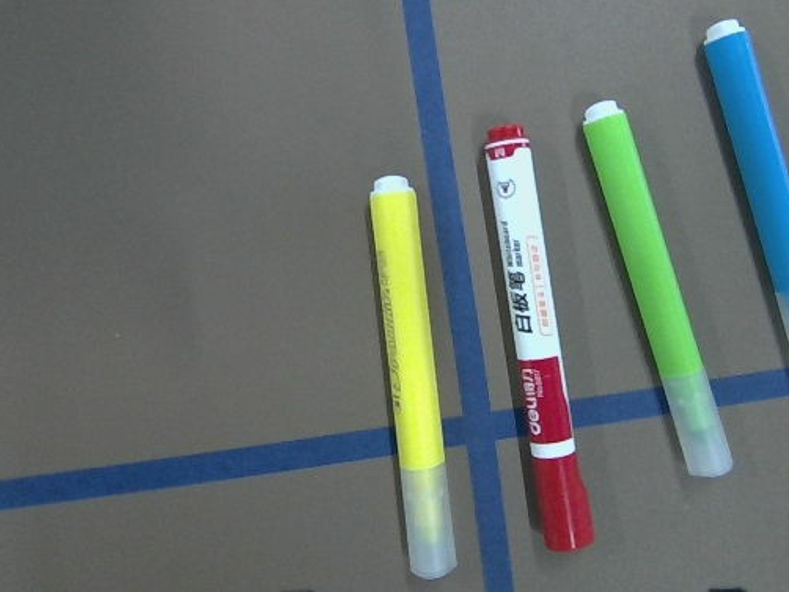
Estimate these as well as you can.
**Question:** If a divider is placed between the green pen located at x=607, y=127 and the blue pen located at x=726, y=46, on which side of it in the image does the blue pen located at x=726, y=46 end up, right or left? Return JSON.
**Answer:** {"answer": "right"}

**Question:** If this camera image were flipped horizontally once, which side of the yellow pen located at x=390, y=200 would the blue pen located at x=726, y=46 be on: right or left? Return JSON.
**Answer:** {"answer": "left"}

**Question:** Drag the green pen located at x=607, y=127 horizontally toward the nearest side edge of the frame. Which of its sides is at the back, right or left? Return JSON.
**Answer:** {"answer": "left"}

